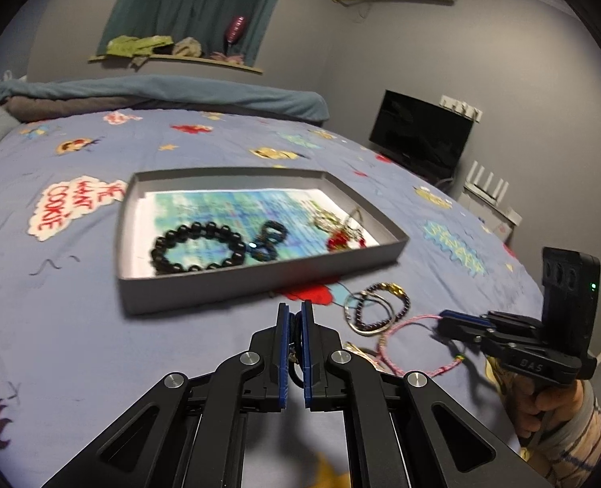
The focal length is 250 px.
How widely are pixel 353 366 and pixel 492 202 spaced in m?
1.495

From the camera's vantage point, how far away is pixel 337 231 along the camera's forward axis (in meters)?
0.306

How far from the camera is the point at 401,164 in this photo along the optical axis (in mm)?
1528

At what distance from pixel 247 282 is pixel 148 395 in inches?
4.79

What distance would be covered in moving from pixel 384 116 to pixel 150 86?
1.515m

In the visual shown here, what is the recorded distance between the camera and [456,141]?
3.865 ft

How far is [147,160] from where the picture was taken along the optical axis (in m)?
0.357

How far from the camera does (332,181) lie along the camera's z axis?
1.248 feet

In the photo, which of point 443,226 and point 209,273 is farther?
point 443,226

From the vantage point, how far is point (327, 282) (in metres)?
0.224

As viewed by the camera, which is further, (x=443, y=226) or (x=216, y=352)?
(x=443, y=226)

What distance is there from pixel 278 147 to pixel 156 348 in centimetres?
57.9

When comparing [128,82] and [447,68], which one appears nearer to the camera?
[128,82]

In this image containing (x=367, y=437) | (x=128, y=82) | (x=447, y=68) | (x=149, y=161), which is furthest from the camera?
(x=447, y=68)

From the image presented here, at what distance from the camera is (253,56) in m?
1.770

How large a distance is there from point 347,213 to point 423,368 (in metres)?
0.247

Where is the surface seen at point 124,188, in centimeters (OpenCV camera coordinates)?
(-23.4, -7.6, 26.0)

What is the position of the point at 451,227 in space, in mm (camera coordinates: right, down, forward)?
(328, -37, 462)

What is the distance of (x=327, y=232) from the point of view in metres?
0.303

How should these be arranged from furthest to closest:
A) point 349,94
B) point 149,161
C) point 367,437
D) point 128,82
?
1. point 349,94
2. point 128,82
3. point 149,161
4. point 367,437

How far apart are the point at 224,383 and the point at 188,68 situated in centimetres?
236.7

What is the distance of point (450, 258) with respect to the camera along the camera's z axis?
0.348 m

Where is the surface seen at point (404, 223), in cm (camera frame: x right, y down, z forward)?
(18.0, -3.6, 39.8)
